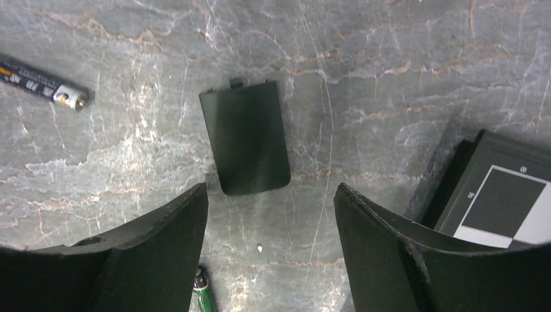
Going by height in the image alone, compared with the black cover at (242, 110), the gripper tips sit lower.
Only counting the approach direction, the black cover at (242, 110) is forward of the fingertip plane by 2.5 centimeters.
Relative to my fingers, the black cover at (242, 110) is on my left.
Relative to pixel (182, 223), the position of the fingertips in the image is higher.
